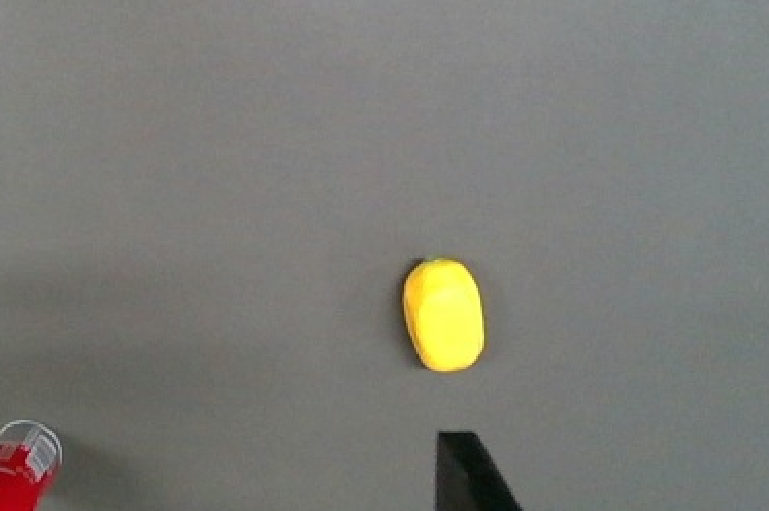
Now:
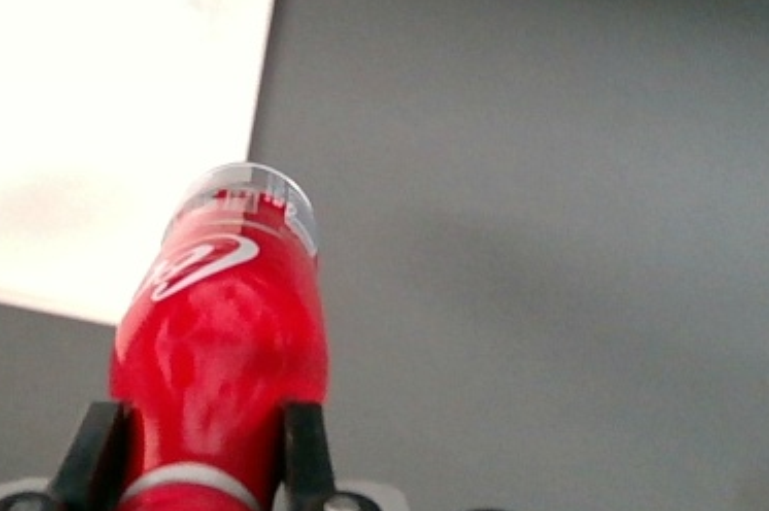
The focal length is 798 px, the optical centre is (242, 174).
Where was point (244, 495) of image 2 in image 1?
moved
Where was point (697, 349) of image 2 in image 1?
[246, 145]
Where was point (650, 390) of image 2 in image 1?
[217, 191]
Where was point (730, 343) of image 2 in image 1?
[272, 133]
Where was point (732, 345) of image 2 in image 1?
[274, 134]
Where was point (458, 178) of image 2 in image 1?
out of view
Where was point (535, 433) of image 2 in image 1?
[132, 252]
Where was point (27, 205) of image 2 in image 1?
out of view
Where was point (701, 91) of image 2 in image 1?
out of view
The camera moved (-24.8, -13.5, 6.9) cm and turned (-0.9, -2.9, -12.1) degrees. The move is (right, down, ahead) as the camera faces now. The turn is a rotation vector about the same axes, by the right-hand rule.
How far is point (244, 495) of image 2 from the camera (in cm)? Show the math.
Same point in image 1: it moved, so can't triangulate
Depth by eye: about 13.4 cm
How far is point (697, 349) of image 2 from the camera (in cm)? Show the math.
Same point in image 1: (246, 145)
Lens distortion: small
With the camera's turn undone = (246, 145) rotated by (0.9, 2.9, 12.1) degrees = (293, 138)
Disparity in x = 293 - 697 = -404 px
Pixels from centre = 293 - 242 = 51 px
Depth = (focal length * move right - pixels from centre * move ahead) / disparity = (798 * (-24.8) - 51 * 6.9) / (-404) = (-19790.4 - 351.9) / (-404) = -20142.3 / (-404) = 49.9 cm
